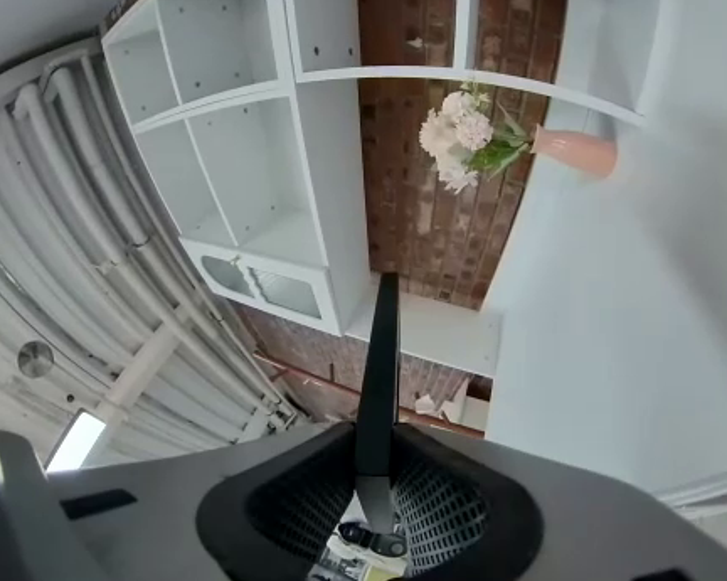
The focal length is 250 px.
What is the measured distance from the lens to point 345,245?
71.4cm

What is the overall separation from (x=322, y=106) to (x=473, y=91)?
0.985ft

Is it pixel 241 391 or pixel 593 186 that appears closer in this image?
pixel 593 186

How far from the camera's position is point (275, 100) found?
61.5 centimetres

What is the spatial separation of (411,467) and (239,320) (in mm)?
2394

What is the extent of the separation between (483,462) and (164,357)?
7.363 feet

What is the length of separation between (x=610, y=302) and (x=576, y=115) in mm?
398

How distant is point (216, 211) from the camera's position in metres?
0.94

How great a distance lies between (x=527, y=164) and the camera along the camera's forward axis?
550 mm

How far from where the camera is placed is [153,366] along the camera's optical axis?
1.55 m

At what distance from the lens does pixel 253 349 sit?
2441 millimetres

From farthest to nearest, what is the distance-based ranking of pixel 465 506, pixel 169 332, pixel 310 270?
pixel 169 332 → pixel 310 270 → pixel 465 506

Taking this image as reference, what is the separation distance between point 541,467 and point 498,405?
66.6 cm

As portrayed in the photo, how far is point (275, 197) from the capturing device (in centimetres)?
83.8

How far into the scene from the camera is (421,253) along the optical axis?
89.9 cm

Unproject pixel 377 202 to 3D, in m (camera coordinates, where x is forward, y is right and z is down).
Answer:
(0.823, 0.046, -0.291)

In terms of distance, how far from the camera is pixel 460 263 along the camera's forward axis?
0.86 metres

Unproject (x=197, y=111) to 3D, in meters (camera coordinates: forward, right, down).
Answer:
(0.450, -0.370, -0.398)

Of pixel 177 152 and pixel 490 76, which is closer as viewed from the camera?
pixel 490 76

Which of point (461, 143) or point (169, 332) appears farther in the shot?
point (169, 332)

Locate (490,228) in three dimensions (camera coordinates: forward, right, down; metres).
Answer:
(0.719, 0.387, -0.194)

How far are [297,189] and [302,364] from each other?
1.83 meters

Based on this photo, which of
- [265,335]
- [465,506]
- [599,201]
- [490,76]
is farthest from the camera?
[265,335]
